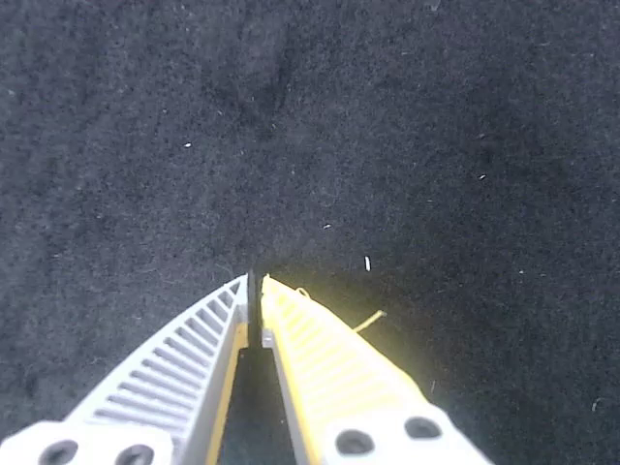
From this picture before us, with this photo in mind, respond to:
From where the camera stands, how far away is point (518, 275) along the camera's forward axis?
13.7 cm

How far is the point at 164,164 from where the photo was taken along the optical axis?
127mm

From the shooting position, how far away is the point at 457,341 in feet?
0.44

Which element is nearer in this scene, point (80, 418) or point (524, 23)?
point (80, 418)

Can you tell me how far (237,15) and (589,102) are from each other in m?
0.11

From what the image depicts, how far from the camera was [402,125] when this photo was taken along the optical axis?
0.14 meters

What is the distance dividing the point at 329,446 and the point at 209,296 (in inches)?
2.10

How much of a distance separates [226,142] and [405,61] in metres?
0.06

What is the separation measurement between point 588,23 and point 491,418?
129mm

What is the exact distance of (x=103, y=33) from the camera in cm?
12.8

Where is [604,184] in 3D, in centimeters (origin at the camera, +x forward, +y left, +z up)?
(14.1, -9.7, 1.3)

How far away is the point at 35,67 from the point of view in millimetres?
125

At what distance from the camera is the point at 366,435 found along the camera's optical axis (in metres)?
0.07

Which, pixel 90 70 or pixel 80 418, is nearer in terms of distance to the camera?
pixel 80 418

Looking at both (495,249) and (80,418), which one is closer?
(80,418)

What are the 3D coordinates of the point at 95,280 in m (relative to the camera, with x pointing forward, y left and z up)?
(0.124, 0.057, -0.015)

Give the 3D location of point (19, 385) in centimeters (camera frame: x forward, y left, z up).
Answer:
(12.1, 7.6, -4.4)

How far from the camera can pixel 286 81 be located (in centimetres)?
13.2

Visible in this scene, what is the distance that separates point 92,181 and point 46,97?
0.03 meters

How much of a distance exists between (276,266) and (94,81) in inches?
2.93

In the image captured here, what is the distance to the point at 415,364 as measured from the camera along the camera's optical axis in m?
0.13
